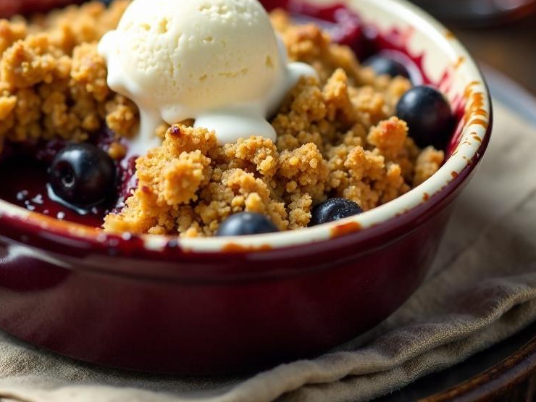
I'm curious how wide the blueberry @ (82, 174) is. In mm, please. 17 millimeters.
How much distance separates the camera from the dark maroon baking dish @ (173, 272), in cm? 29.3 centimeters.
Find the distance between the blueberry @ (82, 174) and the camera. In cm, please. 33.2 centimeters.
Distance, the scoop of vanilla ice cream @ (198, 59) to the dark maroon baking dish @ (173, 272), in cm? 6.7 centimeters.
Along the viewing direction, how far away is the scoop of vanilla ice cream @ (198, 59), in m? 0.339 meters.
